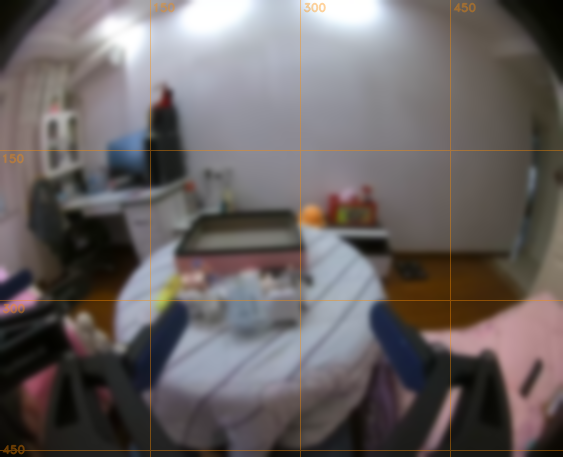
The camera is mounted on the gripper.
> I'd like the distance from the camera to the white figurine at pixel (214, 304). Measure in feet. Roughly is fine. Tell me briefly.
1 foot.
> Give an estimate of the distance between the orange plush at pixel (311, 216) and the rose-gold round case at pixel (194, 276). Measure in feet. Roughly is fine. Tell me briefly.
4 feet or so.
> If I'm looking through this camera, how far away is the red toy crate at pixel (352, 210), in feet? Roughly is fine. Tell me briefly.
Its depth is about 5 feet.
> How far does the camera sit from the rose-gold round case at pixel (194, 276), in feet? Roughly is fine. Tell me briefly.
Depth: 1 foot.
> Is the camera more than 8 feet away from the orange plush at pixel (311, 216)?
No
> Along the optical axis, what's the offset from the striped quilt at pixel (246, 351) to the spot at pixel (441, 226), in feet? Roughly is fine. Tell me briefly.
4 feet more distance.
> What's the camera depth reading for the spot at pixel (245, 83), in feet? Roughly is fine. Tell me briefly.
The depth is 4 feet.
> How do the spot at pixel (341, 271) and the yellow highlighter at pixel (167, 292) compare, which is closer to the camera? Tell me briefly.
The yellow highlighter at pixel (167, 292) is in front.
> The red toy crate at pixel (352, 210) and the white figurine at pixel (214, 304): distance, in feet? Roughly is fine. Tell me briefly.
My estimate is 4 feet.
